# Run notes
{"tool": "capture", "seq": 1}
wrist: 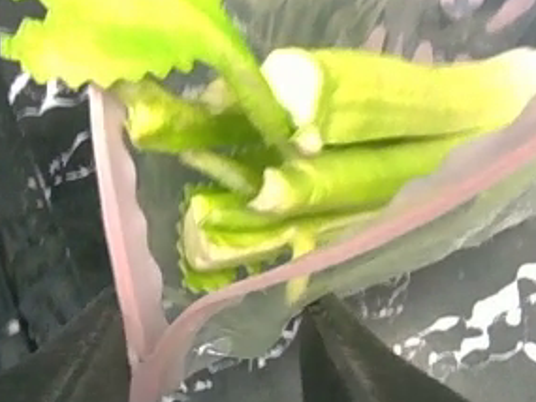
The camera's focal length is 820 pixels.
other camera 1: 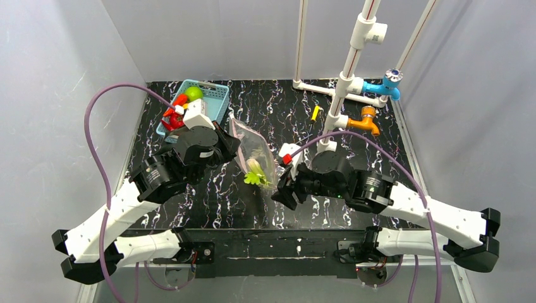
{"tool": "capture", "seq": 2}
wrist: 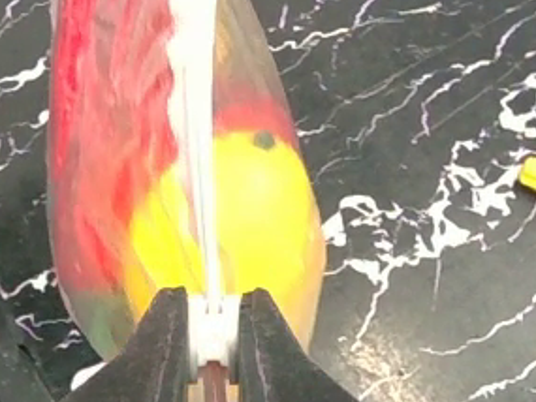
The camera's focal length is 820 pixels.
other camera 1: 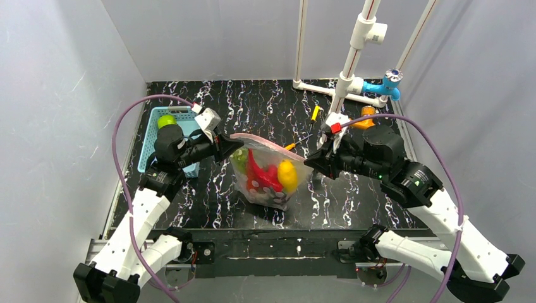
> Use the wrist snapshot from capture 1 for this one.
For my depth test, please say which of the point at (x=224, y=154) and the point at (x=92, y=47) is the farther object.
Looks like the point at (x=224, y=154).
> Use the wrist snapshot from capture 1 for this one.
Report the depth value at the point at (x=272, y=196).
Looks like 0.129 metres.
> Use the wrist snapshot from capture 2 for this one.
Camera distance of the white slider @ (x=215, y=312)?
Roughly 0.137 metres from the viewpoint.
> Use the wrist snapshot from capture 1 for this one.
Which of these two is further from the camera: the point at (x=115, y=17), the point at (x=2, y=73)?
The point at (x=2, y=73) is the more distant one.
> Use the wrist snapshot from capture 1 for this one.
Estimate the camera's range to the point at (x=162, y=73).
Somewhere near 0.111 metres.
